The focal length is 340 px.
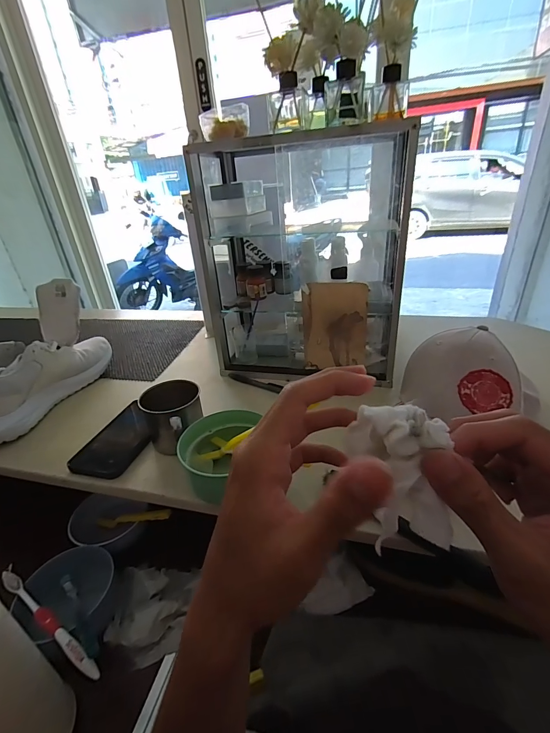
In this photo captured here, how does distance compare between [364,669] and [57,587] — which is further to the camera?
[57,587]

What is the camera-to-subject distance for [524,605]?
0.158 metres

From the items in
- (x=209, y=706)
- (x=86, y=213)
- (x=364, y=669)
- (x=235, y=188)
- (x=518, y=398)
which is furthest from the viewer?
(x=86, y=213)

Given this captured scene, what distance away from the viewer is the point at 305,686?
1.101 feet

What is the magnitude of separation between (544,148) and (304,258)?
1.601m

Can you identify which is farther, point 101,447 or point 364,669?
point 101,447

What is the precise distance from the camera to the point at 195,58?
1.325m

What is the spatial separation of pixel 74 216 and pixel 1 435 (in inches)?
65.21

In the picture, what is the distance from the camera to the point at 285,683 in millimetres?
346

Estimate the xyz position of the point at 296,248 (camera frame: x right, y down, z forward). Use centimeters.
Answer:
(4.1, -22.4, 63.8)

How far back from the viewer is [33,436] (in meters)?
0.506

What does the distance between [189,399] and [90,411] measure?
0.229 m

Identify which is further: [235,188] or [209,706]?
[235,188]

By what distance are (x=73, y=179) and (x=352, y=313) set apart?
5.915ft

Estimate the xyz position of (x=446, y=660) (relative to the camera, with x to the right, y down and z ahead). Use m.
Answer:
(0.162, 0.277, 0.318)

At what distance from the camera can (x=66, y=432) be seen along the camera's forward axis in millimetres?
510

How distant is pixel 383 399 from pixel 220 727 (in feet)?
1.452

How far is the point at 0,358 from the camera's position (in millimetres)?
537

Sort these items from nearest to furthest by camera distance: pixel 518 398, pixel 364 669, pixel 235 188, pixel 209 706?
pixel 209 706
pixel 364 669
pixel 518 398
pixel 235 188

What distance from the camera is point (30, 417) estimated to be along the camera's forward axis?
0.513 meters

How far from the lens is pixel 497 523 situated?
6.28 inches

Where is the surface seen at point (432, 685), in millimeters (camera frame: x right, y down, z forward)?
(139, 280, 296)

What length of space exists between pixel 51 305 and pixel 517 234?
6.654ft
